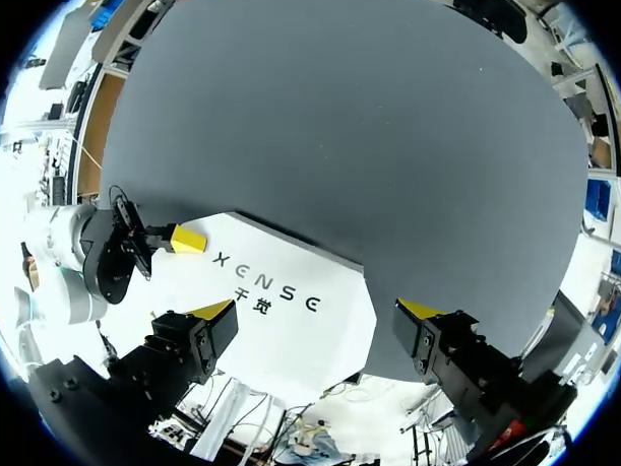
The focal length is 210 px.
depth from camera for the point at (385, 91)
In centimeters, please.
About 22.6 cm from the camera.
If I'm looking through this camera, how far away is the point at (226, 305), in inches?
Somewhere near 4.0 in.
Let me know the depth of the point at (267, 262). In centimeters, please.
21.5 cm or so.
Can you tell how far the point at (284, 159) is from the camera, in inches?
Roughly 10.7 in from the viewpoint.
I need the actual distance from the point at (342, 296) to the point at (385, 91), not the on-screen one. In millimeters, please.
roughly 261 mm
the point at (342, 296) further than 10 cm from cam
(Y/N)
Y
